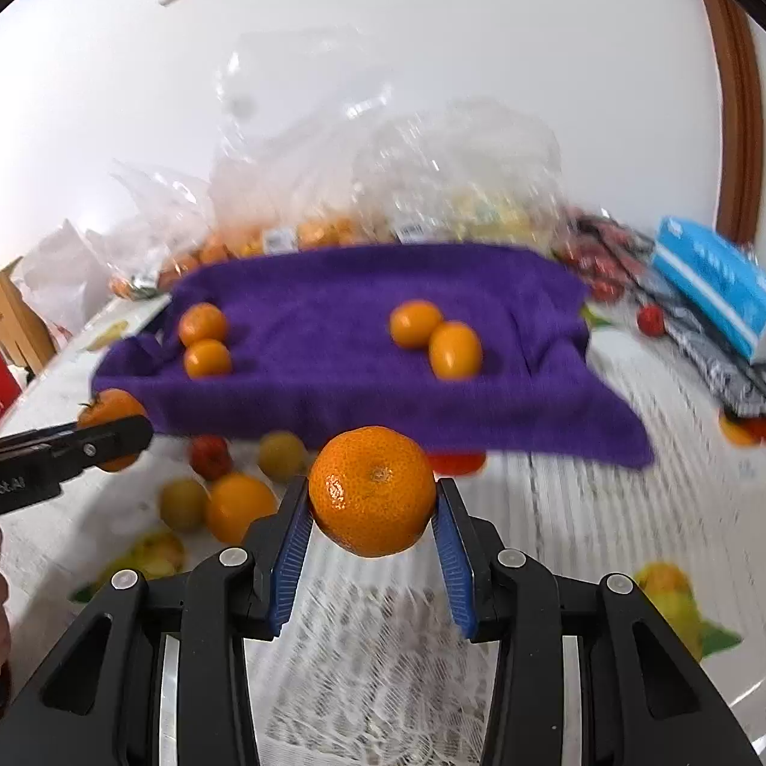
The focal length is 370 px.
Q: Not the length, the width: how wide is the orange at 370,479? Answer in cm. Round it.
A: Approximately 4 centimetres
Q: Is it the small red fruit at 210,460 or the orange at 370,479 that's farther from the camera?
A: The small red fruit
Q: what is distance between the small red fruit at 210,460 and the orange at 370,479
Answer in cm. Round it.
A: Approximately 12 centimetres
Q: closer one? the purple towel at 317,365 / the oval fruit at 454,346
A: The oval fruit
